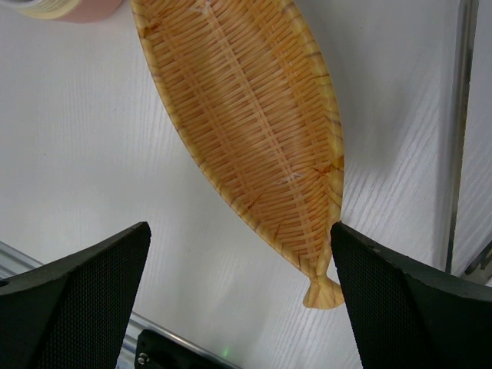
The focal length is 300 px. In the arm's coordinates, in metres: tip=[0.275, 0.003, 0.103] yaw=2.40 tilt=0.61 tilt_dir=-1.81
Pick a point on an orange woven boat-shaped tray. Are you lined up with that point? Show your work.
Orange woven boat-shaped tray: at (240, 72)
Where the gripper would land if it went straight down: (274, 180)
Error right in the image ≈ -0.028 m
Error up in the image ≈ 0.073 m
Image right, in the arm's axes = (cos(yaw), sin(yaw)) = (cos(2.40), sin(2.40)) = (-0.737, 0.675)
Image up, in the arm's axes = (-sin(yaw), cos(yaw)) = (-0.675, -0.737)
Move = error right * image right + error up * image up = -0.028 * (-0.737, 0.675) + 0.073 * (-0.675, -0.737) = (-0.029, -0.073) m
Target = tip + move = (0.275, 0.003) + (-0.029, -0.073) = (0.246, -0.070) m
Length of the move = sqrt((-0.029)^2 + (-0.073)^2) = 0.079 m
Lined up (within 0.02 m)? 0.079 >= 0.02, so no
